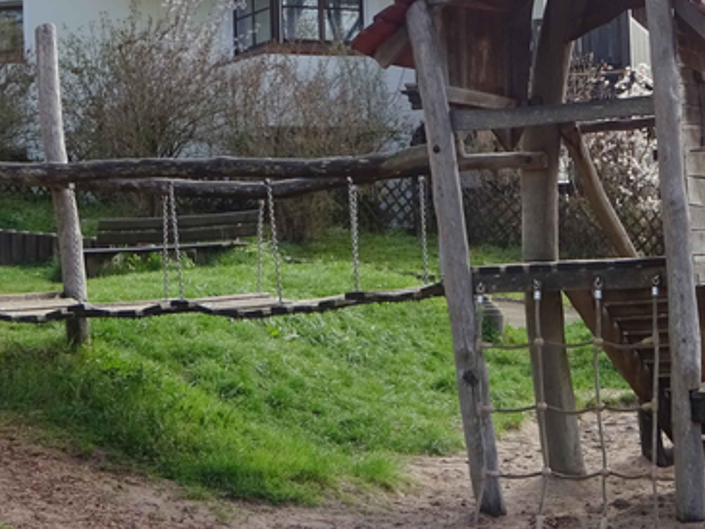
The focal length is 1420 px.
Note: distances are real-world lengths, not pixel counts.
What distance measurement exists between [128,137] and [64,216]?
31.4 ft

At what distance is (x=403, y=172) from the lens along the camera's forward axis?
873 cm

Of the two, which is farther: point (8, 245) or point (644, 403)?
point (8, 245)

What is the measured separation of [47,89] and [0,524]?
4.10 m

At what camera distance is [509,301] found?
55.9 feet

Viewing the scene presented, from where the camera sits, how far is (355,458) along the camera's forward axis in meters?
9.96

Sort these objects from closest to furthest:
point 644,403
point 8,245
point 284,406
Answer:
point 644,403
point 284,406
point 8,245

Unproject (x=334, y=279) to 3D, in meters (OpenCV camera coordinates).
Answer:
(-0.18, 0.15, 14.45)

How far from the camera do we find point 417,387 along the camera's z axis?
478 inches

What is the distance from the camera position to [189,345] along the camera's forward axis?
10971 mm

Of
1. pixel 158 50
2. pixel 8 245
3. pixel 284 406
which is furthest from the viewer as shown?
pixel 158 50

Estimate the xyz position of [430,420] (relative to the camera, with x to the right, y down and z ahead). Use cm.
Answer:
(62, 122, 1132)

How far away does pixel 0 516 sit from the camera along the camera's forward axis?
7.80 m

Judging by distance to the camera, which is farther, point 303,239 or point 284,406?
point 303,239

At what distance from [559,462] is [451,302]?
1366mm

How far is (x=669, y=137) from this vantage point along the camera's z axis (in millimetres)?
7601

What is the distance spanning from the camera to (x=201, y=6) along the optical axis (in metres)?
24.6

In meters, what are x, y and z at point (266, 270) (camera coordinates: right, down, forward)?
(-0.87, 0.05, 14.67)

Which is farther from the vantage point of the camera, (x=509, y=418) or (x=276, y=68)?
(x=276, y=68)

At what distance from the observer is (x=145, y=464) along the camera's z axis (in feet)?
29.6

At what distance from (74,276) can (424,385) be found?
3332 millimetres

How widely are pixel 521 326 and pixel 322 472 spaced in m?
6.15

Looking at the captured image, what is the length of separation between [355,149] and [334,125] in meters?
0.45
